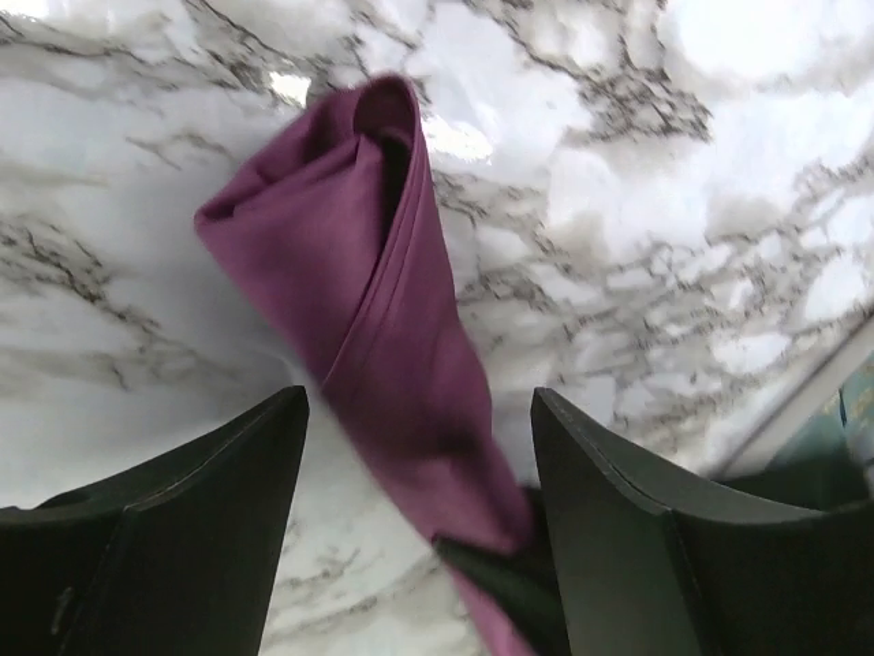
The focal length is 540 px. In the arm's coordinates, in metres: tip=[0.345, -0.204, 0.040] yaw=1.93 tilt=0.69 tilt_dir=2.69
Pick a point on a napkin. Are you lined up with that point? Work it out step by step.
Napkin: at (322, 228)
Going straight down, the gripper lands at: (407, 392)
Offset right in the image ≈ -0.021 m
Offset up in the image ≈ 0.050 m
Image right, in the arm's axes = (cos(yaw), sin(yaw)) = (cos(1.93), sin(1.93)) = (-0.352, 0.936)
Image up, in the arm's axes = (-sin(yaw), cos(yaw)) = (-0.936, -0.352)
Move = offset right * image right + offset up * image up = -0.021 * (-0.352, 0.936) + 0.050 * (-0.936, -0.352) = (-0.039, -0.037) m
Goal = tip + move = (0.345, -0.204) + (-0.039, -0.037) = (0.306, -0.241) m
Distance to move = sqrt((-0.039)^2 + (-0.037)^2) = 0.054 m
Lined up (within 0.02 m)? 0.054 >= 0.02, so no
